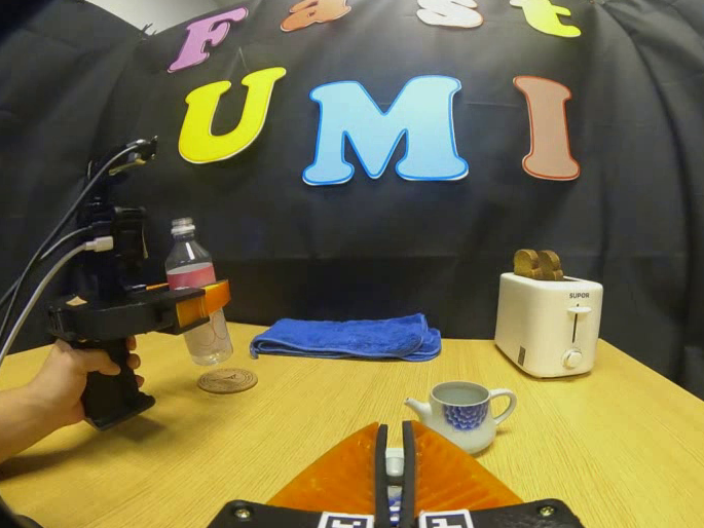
In this image, the depth of the spot at 582,158 is roughly 23.9 inches.
Measured in 3D, the distance from the spot at 664,350 to the spot at 460,159 is 26.9 inches.
The camera sees the spot at 258,291 at a depth of 30.0 inches.
Measured from the camera, the spot at 476,224 is 25.9 inches away.
The range from the camera to the spot at 127,357 is 9.9 inches.
The depth at the spot at 664,350 is 18.0 inches.
